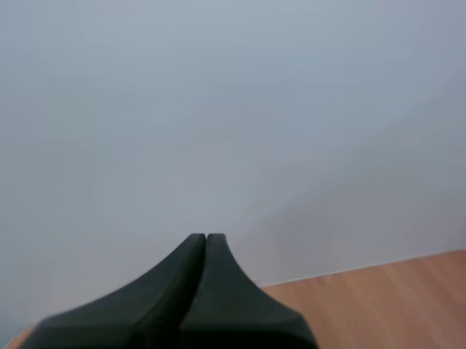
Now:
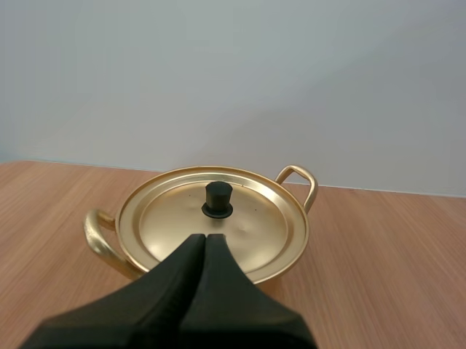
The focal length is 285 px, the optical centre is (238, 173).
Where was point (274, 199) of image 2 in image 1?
out of view
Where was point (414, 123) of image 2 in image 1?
[360, 222]
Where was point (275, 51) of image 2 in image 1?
[233, 209]
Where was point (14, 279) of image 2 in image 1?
out of view
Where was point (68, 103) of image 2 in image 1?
[65, 280]
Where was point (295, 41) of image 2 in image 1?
[248, 200]
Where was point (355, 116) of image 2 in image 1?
[311, 230]
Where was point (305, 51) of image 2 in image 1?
[258, 203]
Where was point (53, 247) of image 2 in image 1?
out of view
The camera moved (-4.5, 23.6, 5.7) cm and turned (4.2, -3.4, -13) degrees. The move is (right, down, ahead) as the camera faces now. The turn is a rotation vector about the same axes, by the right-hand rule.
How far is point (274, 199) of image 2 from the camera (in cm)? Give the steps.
Same point in image 1: out of view, so can't triangulate
Depth: about 28.7 cm
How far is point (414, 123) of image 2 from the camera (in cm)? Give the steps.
Same point in image 1: (360, 222)
Lens distortion: small
Corrected for the turn = (360, 222) rotated by (-4.2, 3.4, 13) degrees = (366, 275)
Shift in y = 275 - 123 = 152 px
Pixels from centre = 275 - 173 = 102 px
Depth = (focal length * move down - pixels from centre * move ahead) / shift = (285 * 23.6 - 102 * 5.7) / 152 = (6726 - 581.4) / 152 = 6144.6 / 152 = 40.4 cm
